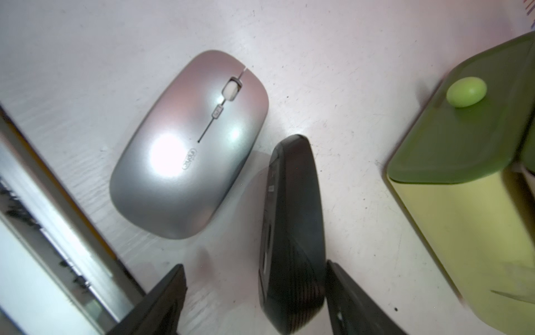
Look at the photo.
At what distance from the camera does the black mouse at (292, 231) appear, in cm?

8 cm.

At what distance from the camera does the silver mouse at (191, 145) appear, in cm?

10 cm.

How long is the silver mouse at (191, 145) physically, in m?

0.10 m.

